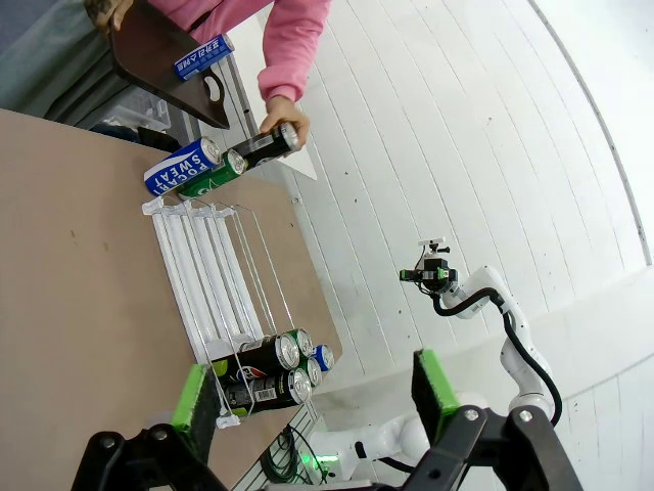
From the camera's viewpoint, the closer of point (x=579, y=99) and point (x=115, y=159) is point (x=115, y=159).
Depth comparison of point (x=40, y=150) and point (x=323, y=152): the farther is point (x=323, y=152).
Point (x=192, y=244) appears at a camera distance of 2.1 ft.
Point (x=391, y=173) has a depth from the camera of 6.8 ft.
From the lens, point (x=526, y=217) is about 6.2 ft away.
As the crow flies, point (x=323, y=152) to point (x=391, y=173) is 1.4 ft.
